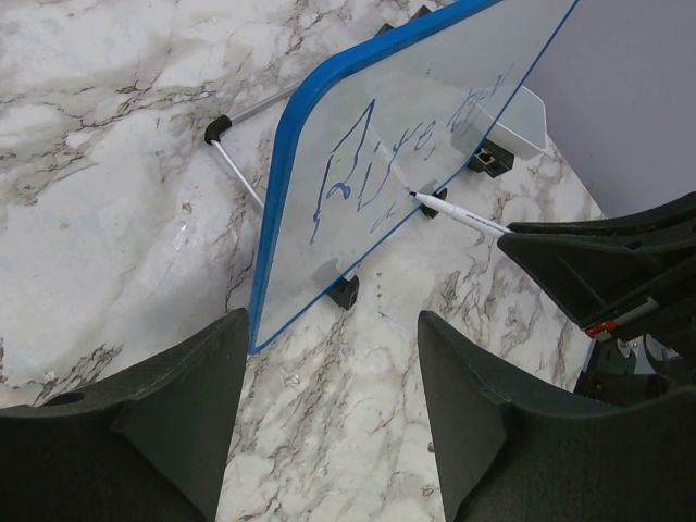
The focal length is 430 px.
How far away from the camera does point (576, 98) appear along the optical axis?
573 mm

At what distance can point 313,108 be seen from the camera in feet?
0.405

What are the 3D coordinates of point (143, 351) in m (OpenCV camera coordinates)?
(-0.130, 0.053, 0.263)

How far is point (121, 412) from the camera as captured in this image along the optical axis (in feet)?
0.220

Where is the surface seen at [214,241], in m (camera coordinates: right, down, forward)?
(-0.097, -0.017, 0.303)

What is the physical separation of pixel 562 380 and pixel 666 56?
39.7 centimetres

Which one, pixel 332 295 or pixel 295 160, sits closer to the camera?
pixel 295 160

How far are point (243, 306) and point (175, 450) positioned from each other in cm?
22.0

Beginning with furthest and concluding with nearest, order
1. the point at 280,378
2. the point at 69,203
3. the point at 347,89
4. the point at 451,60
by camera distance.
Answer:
the point at 280,378 > the point at 69,203 > the point at 451,60 > the point at 347,89

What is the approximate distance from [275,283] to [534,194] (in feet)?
1.425

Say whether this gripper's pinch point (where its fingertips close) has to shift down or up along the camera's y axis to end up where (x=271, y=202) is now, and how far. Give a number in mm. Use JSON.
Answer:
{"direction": "up", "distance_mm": 41}

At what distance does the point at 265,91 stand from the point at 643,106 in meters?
0.485

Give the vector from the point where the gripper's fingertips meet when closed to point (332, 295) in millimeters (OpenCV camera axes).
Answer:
(-8, 4, 185)

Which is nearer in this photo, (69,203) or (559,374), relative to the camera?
(69,203)

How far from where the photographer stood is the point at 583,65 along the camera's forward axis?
544 millimetres

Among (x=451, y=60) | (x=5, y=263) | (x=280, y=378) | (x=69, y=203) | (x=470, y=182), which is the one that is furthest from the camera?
(x=470, y=182)

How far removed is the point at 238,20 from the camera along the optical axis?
35.8 cm

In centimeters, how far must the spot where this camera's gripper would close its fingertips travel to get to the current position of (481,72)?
16.3

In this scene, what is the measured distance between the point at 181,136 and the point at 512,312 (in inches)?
14.33

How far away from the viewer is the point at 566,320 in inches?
19.94

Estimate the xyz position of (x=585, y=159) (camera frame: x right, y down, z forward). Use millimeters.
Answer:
(344, -157, 622)

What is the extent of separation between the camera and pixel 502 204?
1.620ft

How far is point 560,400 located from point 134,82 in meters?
0.332

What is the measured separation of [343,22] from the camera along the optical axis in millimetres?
425

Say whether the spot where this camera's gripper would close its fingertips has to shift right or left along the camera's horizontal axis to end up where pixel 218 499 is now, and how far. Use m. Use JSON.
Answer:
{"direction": "left", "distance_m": 0.030}

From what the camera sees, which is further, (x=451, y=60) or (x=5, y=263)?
(x=5, y=263)

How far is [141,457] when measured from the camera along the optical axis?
0.073 m
